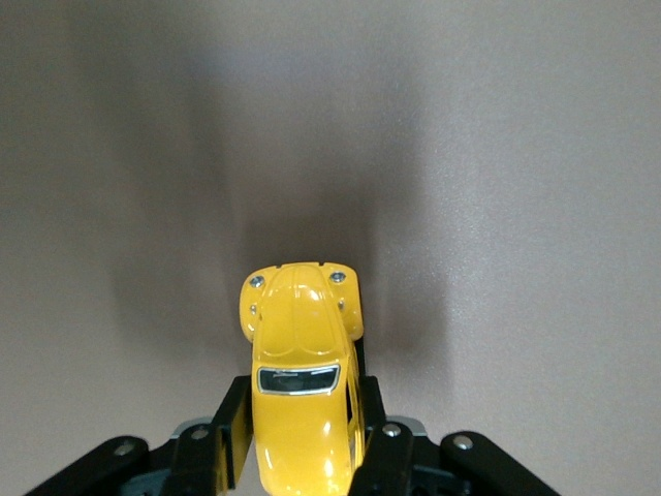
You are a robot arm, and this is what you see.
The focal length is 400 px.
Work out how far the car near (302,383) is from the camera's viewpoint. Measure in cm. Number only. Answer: 13.1
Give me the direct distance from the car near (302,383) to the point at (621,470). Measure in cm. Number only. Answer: 13.9
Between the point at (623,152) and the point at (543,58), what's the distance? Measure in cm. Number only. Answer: 4.5
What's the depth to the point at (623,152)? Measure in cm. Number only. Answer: 14.6
